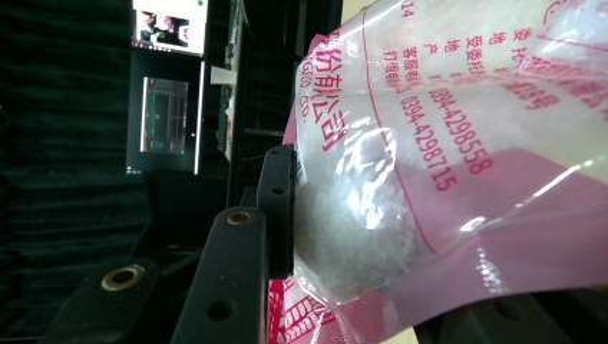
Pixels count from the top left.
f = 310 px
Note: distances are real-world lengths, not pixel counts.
[INFO] point (122, 234) distance from point (55, 155): 2.1 feet
[INFO] point (92, 179) → point (23, 43) length: 2.9 feet
[INFO] point (122, 234) camera depth: 6.9 feet
[INFO] point (92, 179) camera distance: 6.5 feet
